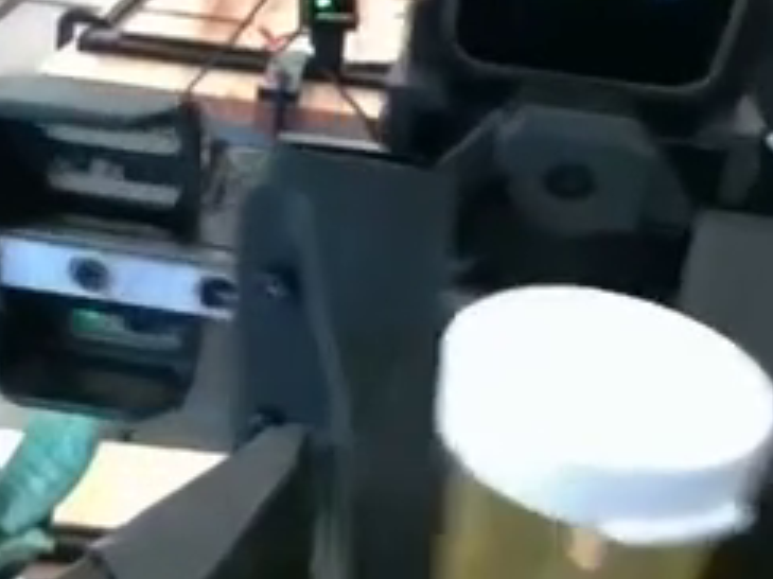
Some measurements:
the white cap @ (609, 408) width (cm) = 2.7
